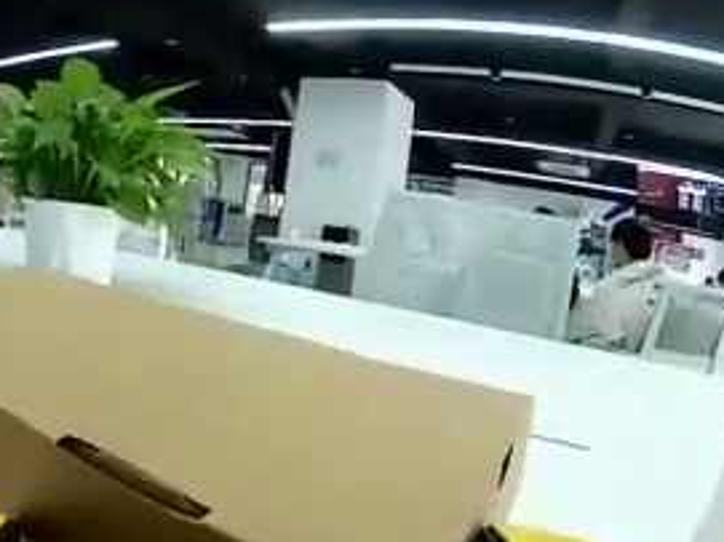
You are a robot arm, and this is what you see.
The surface at [134, 172] is at a depth of 73.3 cm.
The surface at [244, 134] has a depth from the camera of 532.2 cm.
The estimated depth of the surface at [65, 372] from the camera is 14.0 cm.
The surface at [70, 150] is farther from the camera than the surface at [68, 345] by 50.1 cm.
The surface at [241, 70] lies at roughly 505.4 cm from the camera.
The surface at [690, 324] appears at a camera distance of 227.0 cm.
